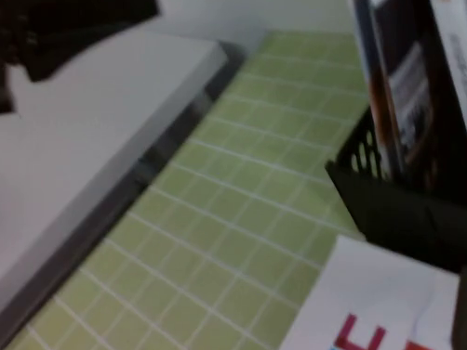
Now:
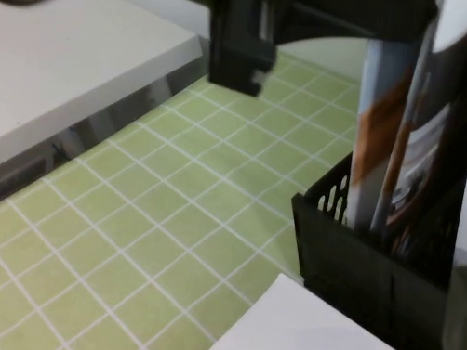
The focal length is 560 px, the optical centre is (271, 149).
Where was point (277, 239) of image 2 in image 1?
[334, 206]
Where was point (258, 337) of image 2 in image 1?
[331, 295]
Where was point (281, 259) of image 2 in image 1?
[341, 223]
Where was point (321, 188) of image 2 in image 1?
[349, 150]
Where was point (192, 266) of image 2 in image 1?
[268, 252]
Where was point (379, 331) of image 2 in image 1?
[440, 260]
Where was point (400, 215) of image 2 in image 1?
[418, 152]
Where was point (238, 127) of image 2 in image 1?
[276, 115]
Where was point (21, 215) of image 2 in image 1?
[120, 250]
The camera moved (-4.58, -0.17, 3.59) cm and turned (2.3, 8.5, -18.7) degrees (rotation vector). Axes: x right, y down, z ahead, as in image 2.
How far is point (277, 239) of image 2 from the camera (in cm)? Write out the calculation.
In image 1: (334, 206)
Lens distortion: small
Corrected for the turn = (334, 206) rotated by (-2.3, -8.5, 18.7) degrees = (227, 232)
Parallax in x = 227 - 277 = -50 px
Pixels from centre = 227 - 271 = -44 px
Depth = (focal length * move right - pixels from centre * move ahead) / parallax = (560 * (-4.58) - (-44) * 3.59) / (-50) = (-2564.8 - (-157.96)) / (-50) = -2406.84 / (-50) = 48.1 cm
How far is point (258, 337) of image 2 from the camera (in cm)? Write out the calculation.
In image 1: (331, 295)
Lens distortion: small
Corrected for the turn = (331, 295) rotated by (-2.3, -8.5, 18.7) degrees = (195, 317)
Parallax in x = 195 - 258 = -63 px
Pixels from centre = 195 - 271 = -76 px
Depth = (focal length * move right - pixels from centre * move ahead) / parallax = (560 * (-4.58) - (-76) * 3.59) / (-63) = (-2564.8 - (-272.84)) / (-63) = -2291.96 / (-63) = 36.4 cm
